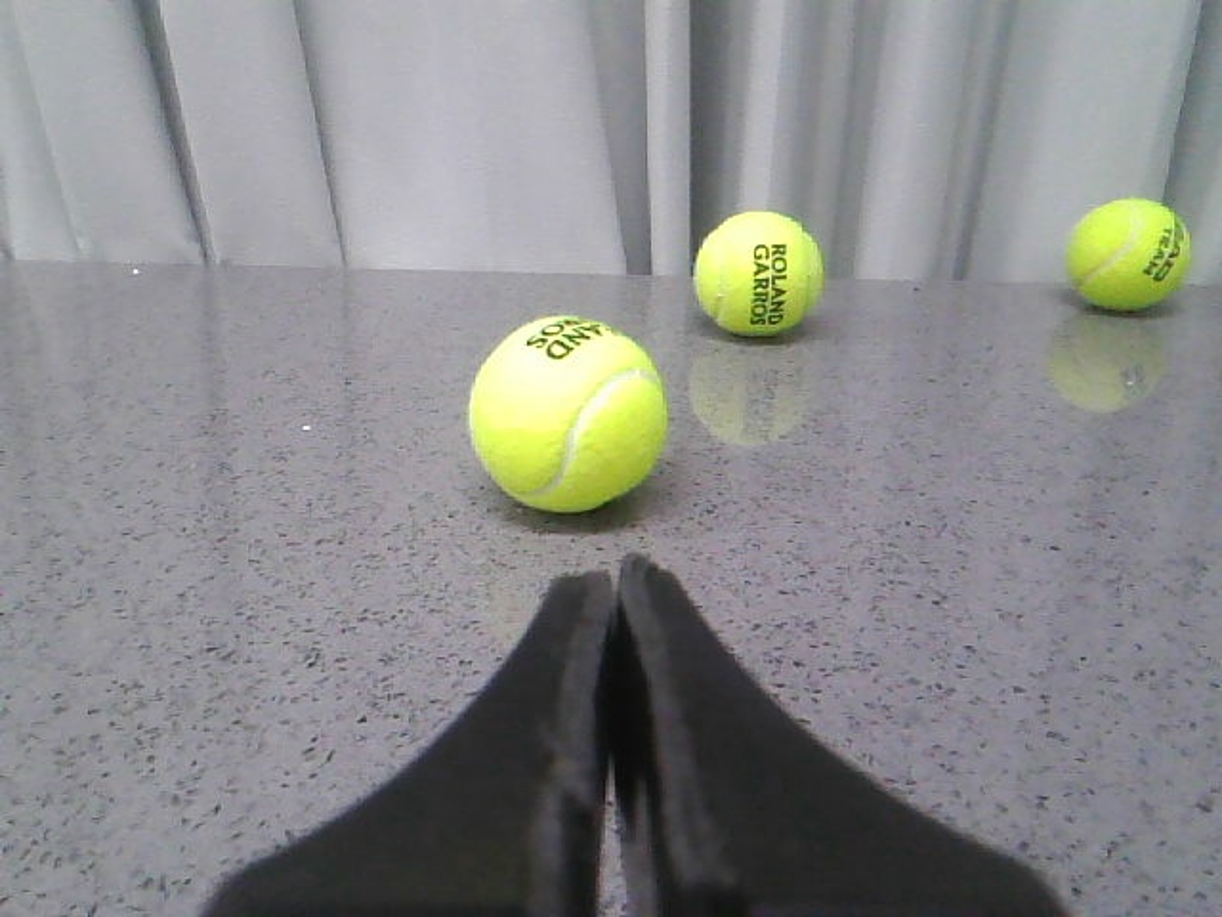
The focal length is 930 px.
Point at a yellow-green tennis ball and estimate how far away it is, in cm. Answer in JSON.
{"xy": [757, 268], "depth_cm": 49.0}
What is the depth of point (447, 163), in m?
0.640
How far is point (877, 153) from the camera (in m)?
0.628
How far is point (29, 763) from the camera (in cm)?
22.2
